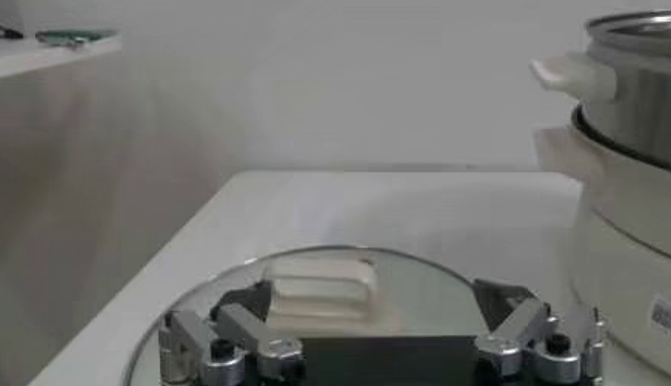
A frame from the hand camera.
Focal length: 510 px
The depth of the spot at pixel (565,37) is 629 millimetres.
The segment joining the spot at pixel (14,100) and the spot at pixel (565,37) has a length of 832 millimetres.
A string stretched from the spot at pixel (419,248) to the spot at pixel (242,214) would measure 229 millimetres.
